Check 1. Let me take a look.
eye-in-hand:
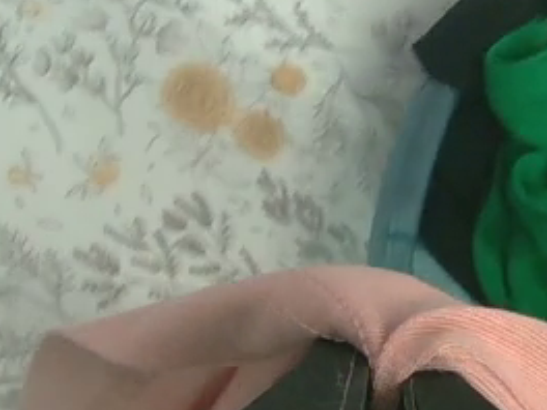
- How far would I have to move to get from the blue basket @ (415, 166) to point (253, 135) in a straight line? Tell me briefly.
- Close to 4.2 inches.
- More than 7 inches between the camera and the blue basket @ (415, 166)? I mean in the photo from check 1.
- yep
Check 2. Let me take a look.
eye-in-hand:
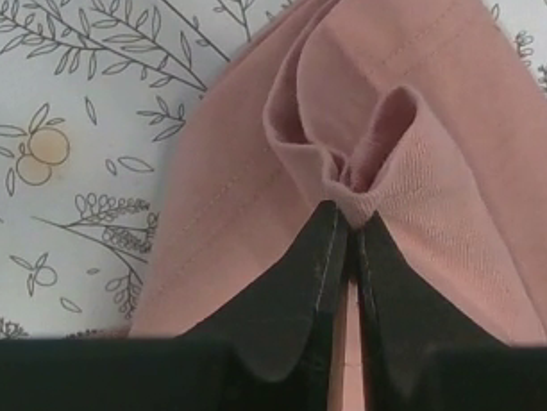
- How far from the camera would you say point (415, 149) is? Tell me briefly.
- About 6.7 inches.
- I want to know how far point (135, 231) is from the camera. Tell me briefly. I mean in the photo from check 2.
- Its depth is about 7.8 inches.
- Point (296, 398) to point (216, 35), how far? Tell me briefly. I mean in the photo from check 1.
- I get 15.6 inches.
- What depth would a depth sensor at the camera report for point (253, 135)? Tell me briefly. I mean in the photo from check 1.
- It's about 18.6 inches away.
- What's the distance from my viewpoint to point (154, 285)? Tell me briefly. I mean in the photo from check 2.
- Roughly 7.7 inches from the viewpoint.
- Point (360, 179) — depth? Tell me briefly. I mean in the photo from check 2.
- 6.6 inches, roughly.
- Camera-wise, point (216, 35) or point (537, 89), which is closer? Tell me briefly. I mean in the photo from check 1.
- Pretty sure it's point (537, 89).
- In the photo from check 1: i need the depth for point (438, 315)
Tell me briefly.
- The depth is 4.6 inches.
